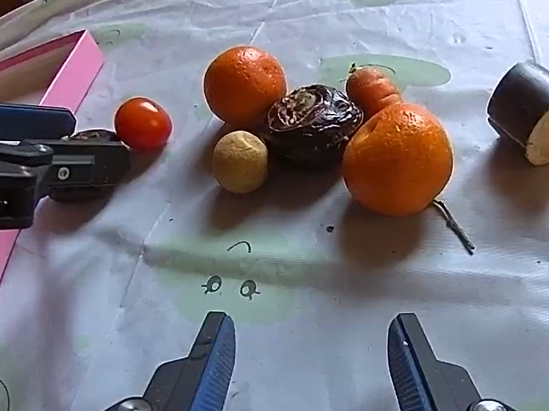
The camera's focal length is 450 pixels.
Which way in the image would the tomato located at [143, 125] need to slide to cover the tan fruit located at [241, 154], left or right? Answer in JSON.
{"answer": "right"}
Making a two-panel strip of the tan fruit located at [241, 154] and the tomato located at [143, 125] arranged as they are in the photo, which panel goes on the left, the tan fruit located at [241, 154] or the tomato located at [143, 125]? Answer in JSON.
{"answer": "the tomato"}
